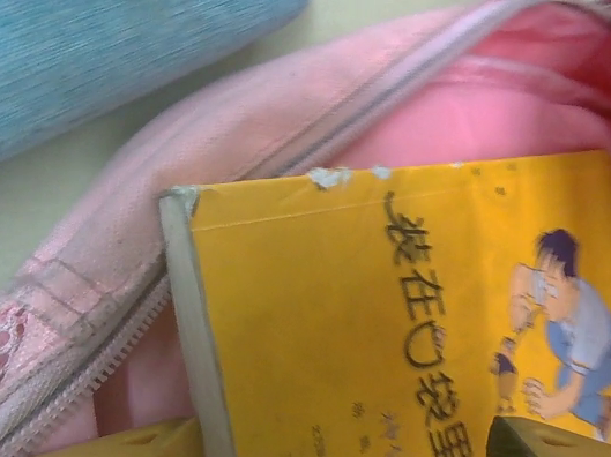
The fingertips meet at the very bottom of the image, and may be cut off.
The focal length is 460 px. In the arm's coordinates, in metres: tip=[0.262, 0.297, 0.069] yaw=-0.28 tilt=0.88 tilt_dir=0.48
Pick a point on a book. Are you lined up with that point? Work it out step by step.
Book: pixel (416, 346)
Where the gripper would land, going straight down: (345, 437)
Offset right in the picture ≈ 0.020 m
Offset up in the picture ≈ 0.018 m
Picture right, in the arm's axes = (cos(yaw), sin(yaw)) = (cos(-0.28), sin(-0.28)) = (0.961, -0.276)
Picture up, in the arm's axes = (-sin(yaw), cos(yaw)) = (0.276, 0.961)
Move = offset right × picture right + offset up × picture up = 0.020 × (0.961, -0.276) + 0.018 × (0.276, 0.961) = (0.024, 0.012) m
Target = tip + move = (0.262, 0.297) + (0.024, 0.012) = (0.286, 0.309) m
Distance to move = √(0.024² + 0.012²) = 0.027 m
Lined up (within 0.02 m)? 0.027 ≥ 0.02, so no
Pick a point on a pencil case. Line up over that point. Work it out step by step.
Pencil case: pixel (92, 58)
Where the gripper would land, going straight down: (345, 437)
Offset right in the picture ≈ -0.047 m
Offset up in the picture ≈ 0.074 m
Picture right, in the arm's axes = (cos(yaw), sin(yaw)) = (cos(-0.28), sin(-0.28)) = (0.961, -0.276)
Picture up, in the arm's axes = (-sin(yaw), cos(yaw)) = (0.276, 0.961)
Move = offset right × picture right + offset up × picture up = -0.047 × (0.961, -0.276) + 0.074 × (0.276, 0.961) = (-0.025, 0.084) m
Target = tip + move = (0.262, 0.297) + (-0.025, 0.084) = (0.237, 0.381) m
Distance to move = √((-0.025)² + 0.084²) = 0.088 m
Already lined up (within 0.02 m)? 0.088 ≥ 0.02, so no
